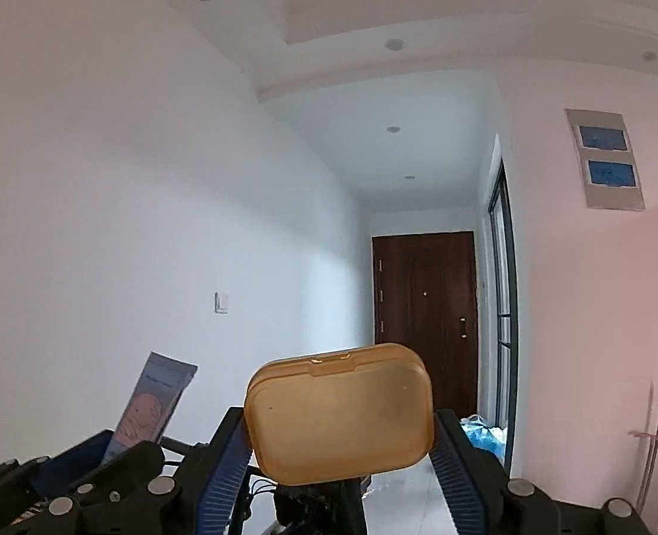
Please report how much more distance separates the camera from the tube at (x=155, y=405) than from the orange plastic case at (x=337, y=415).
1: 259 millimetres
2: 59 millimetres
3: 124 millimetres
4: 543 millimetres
2

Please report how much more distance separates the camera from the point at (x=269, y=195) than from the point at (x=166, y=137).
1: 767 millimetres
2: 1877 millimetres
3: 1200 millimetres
1

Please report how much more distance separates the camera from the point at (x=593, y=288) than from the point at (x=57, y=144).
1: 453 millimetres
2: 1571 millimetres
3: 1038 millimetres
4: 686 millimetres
1

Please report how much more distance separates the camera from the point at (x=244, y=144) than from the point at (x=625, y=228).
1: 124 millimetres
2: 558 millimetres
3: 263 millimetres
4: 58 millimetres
2

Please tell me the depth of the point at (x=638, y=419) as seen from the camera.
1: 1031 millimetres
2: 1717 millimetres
1

